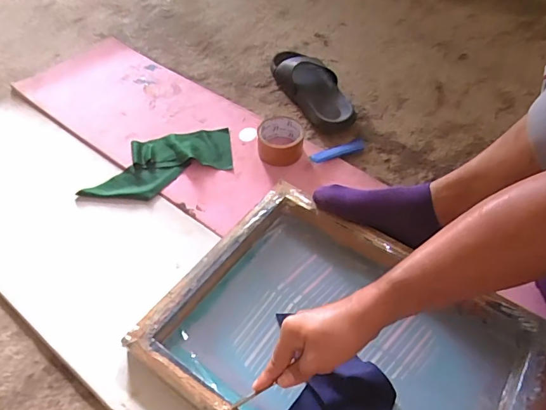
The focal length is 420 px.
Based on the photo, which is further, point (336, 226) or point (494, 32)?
point (494, 32)

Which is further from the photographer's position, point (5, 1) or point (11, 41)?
point (5, 1)

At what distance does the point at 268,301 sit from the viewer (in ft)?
1.995

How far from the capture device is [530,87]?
939 mm

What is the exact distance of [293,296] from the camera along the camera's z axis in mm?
618

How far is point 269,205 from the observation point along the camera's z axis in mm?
679

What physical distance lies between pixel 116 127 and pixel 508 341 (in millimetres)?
750

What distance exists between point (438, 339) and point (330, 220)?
22.3 cm

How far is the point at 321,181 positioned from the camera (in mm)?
762

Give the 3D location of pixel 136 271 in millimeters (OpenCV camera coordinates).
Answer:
(-210, 102, 650)

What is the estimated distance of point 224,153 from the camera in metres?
0.787

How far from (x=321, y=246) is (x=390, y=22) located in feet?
2.479

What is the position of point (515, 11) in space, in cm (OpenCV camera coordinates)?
(64.9, -51.7, 113.6)

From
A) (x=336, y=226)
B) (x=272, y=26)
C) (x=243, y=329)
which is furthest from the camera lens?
(x=272, y=26)

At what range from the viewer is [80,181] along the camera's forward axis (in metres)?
0.742

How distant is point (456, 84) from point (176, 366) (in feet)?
2.682

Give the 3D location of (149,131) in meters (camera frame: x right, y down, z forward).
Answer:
(-0.243, -0.145, 0.833)

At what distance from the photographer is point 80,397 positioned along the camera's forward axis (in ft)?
1.774

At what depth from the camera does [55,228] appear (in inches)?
27.41

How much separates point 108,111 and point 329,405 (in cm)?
68.5

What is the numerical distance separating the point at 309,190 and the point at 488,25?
714 mm

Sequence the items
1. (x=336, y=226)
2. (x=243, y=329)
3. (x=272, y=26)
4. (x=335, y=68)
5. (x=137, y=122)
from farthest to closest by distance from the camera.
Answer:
(x=272, y=26) > (x=335, y=68) > (x=137, y=122) > (x=336, y=226) > (x=243, y=329)

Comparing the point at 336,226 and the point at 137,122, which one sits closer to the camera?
the point at 336,226
